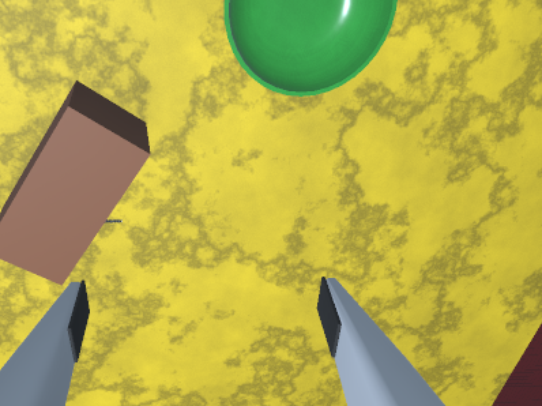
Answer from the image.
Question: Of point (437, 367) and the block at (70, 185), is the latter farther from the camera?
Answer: nope

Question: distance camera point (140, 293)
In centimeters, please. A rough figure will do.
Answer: 42cm

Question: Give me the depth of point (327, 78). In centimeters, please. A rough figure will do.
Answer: 35cm

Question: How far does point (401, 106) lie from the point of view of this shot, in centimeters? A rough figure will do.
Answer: 41cm

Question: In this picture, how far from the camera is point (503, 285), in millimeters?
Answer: 529mm

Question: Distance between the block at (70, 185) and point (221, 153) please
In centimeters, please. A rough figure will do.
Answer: 12cm

